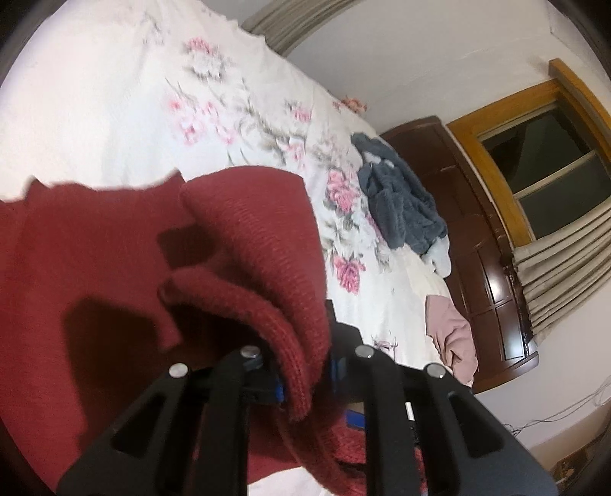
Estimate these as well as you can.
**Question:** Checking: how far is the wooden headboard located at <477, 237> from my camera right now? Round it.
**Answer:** Depth: 106cm.

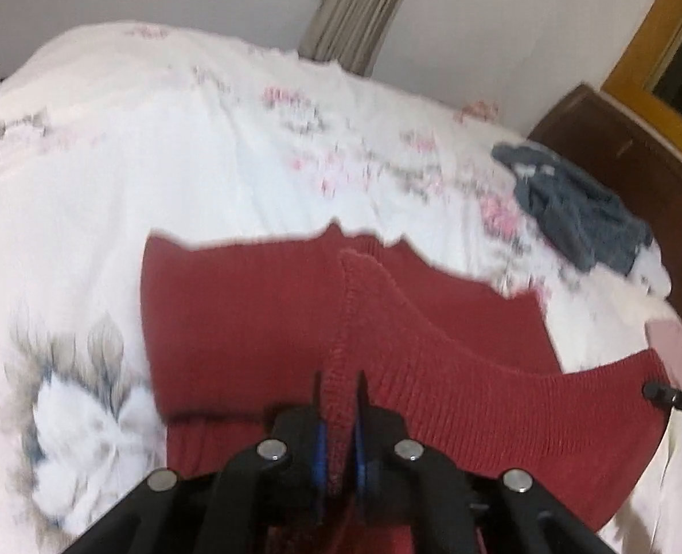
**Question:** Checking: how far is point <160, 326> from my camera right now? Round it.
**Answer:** Depth: 24cm.

